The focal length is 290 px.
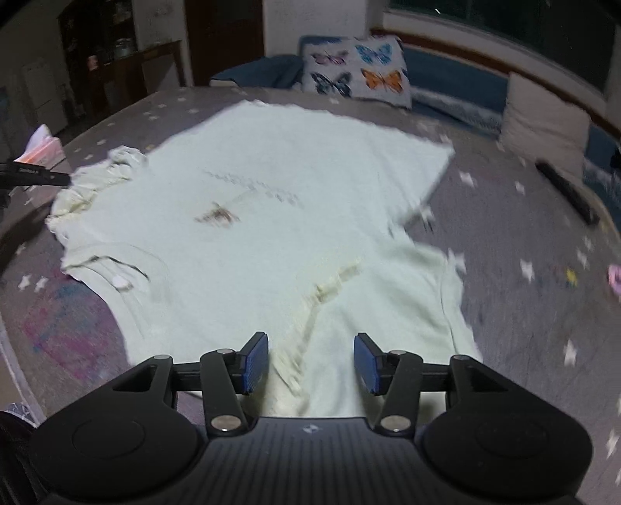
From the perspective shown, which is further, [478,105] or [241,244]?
[478,105]

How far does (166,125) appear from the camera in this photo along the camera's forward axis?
448 millimetres

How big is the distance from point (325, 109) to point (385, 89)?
1.156 m

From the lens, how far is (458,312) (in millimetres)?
189

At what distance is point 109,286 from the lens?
0.205 m

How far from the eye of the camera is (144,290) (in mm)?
205

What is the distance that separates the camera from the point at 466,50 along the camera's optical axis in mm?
1334

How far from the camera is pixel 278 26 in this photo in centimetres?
158.3

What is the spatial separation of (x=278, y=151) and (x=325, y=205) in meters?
0.131

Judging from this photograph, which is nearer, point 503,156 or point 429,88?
point 503,156

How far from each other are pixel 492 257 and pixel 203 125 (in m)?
0.463

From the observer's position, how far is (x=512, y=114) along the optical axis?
45.67 inches

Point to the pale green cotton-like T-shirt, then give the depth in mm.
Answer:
(271,202), 279 mm

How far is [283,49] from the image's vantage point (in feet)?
5.671

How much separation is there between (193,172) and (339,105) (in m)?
0.321

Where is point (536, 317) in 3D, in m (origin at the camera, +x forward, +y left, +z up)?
(0.194, -0.199, -0.042)

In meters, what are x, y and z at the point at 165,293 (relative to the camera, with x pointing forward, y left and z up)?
(0.203, 0.114, -0.019)

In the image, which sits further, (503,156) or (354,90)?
(354,90)
